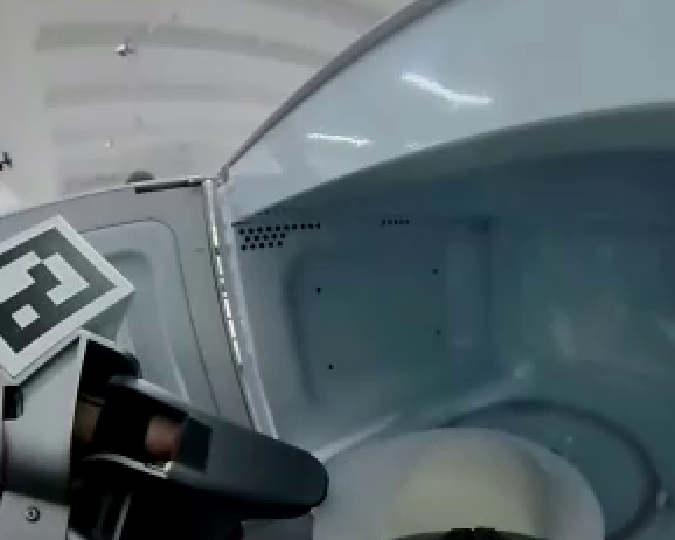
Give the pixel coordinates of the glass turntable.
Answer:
(638, 466)

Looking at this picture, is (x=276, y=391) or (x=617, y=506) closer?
(x=617, y=506)

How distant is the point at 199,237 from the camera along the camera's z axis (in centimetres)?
24.3

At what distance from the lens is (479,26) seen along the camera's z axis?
5.9cm

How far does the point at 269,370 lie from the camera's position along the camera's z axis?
257mm

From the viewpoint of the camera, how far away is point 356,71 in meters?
0.097

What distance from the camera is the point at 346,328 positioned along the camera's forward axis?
0.292m

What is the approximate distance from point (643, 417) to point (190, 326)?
13.59 inches

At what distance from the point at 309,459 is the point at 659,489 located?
208 millimetres

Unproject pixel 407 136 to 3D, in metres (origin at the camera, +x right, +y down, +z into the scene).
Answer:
(0.015, -0.031, 0.082)

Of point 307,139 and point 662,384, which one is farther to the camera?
point 662,384

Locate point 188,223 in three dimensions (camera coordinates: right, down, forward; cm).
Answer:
(-9.6, -3.1, 24.1)

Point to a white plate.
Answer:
[426,485]

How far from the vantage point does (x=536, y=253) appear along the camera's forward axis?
0.319 metres

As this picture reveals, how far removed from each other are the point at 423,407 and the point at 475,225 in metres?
0.193

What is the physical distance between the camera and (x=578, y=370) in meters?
0.281

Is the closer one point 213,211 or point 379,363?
point 213,211

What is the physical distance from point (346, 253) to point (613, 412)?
25.7 cm

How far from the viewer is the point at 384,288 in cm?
31.1
